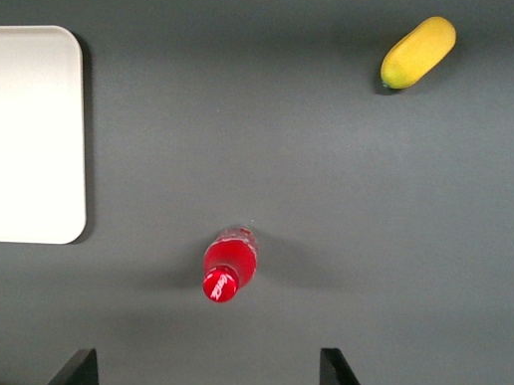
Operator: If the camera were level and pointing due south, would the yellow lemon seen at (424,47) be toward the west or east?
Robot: West
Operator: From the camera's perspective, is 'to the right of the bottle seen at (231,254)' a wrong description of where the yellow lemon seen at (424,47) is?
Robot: No
